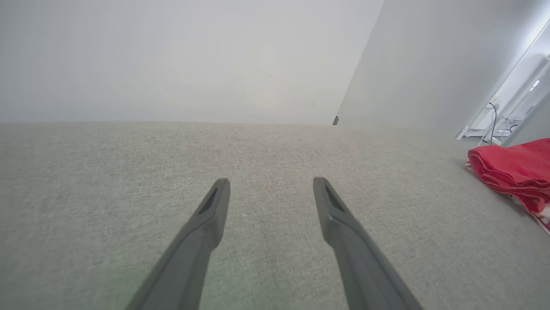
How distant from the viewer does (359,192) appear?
21.7cm

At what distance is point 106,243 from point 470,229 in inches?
12.73

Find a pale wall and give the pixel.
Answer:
(194,56)

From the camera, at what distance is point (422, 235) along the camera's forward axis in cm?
18.8

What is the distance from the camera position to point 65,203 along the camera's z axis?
0.147 meters

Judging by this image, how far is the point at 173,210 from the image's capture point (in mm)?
158

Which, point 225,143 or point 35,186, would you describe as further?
point 225,143

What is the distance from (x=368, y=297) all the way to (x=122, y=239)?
14.7 cm

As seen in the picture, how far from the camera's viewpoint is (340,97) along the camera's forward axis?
0.616m

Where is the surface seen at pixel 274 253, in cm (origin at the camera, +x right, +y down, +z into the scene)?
(0.1, 7.3, 14.6)

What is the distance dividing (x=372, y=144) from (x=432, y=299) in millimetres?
222

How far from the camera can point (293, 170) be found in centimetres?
22.6

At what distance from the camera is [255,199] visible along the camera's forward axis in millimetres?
181

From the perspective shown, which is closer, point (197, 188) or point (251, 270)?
point (251, 270)

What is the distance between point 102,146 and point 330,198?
231mm

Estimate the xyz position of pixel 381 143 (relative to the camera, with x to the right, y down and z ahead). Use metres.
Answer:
(0.176, -0.006, 0.341)

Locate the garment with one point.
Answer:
(513,172)

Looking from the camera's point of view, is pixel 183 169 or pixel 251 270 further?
pixel 183 169

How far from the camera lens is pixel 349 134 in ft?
1.125
